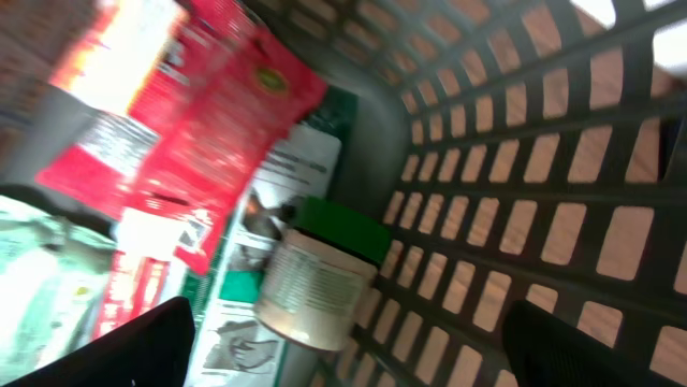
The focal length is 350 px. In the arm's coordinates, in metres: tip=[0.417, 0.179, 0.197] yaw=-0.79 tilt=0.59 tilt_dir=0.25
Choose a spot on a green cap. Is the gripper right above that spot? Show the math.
Green cap: pixel (333, 221)
Spot straight below the gripper: (278, 255)
Offset right in the picture ≈ 0.031 m
Offset up in the picture ≈ 0.021 m
Picture right, in the arm's axes = (cos(yaw), sin(yaw)) = (cos(-0.79), sin(-0.79)) = (0.704, -0.710)
Picture up, in the arm's axes = (-sin(yaw), cos(yaw)) = (0.710, 0.704)
Move = offset right × picture right + offset up × picture up = 0.031 × (0.704, -0.710) + 0.021 × (0.710, 0.704) = (0.037, -0.007) m
Goal = tip + move = (0.417, 0.179) + (0.037, -0.007) = (0.454, 0.172) m
Length of the move = √(0.037² + (-0.007)²) = 0.038 m
Lined up (within 0.02 m)? 0.038 ≥ 0.02, so no
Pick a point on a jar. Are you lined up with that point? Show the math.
Jar: pixel (330, 254)
Spot straight below the gripper: (278, 255)
Offset right in the picture ≈ 0.028 m
Offset up in the picture ≈ 0.002 m
Picture right, in the arm's axes = (cos(yaw), sin(yaw)) = (cos(-0.79), sin(-0.79)) = (0.704, -0.710)
Picture up, in the arm's axes = (-sin(yaw), cos(yaw)) = (0.710, 0.704)
Move = offset right × picture right + offset up × picture up = 0.028 × (0.704, -0.710) + 0.002 × (0.710, 0.704) = (0.021, -0.018) m
Goal = tip + move = (0.417, 0.179) + (0.021, -0.018) = (0.438, 0.161) m
Length of the move = √(0.021² + (-0.018)²) = 0.028 m
Lined up (within 0.02 m)? 0.028 ≥ 0.02, so no
